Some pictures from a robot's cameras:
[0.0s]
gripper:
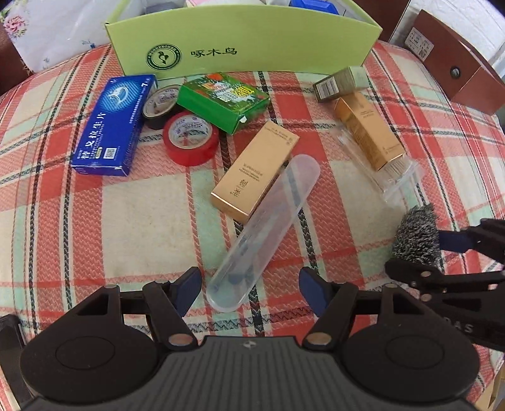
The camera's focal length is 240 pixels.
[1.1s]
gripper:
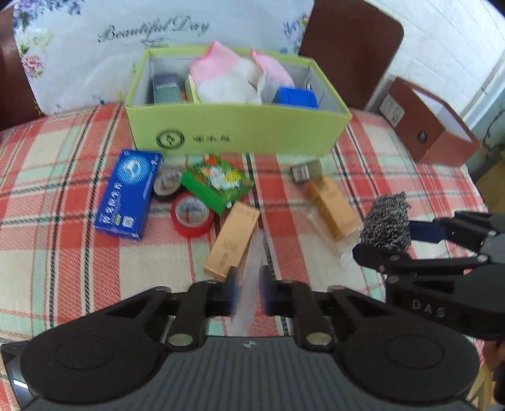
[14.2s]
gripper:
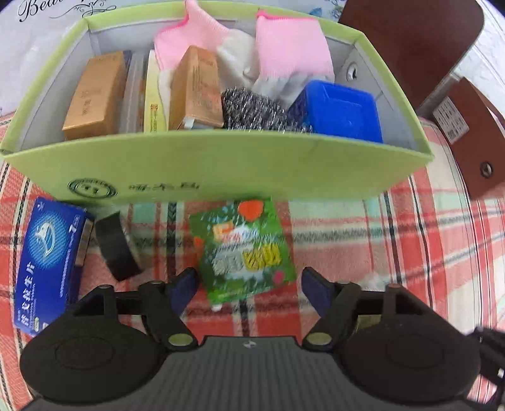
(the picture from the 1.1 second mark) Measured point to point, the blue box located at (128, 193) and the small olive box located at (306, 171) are 21.3 centimeters apart.
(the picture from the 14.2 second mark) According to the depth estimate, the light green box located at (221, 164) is 12.0 centimeters from the camera.
